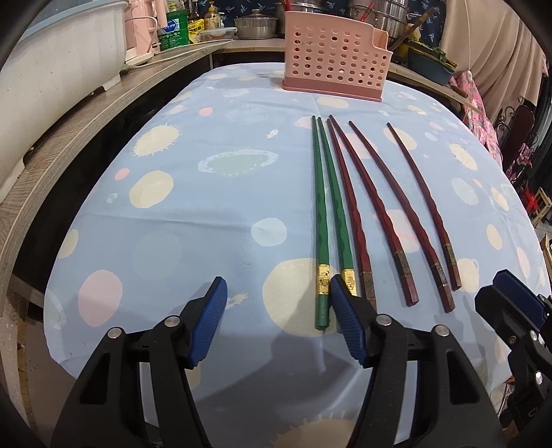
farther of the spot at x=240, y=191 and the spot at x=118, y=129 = spot at x=118, y=129
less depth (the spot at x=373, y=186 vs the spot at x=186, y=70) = spot at x=373, y=186
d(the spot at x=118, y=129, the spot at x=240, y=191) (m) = 0.494
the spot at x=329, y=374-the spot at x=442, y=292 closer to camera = spot at x=329, y=374
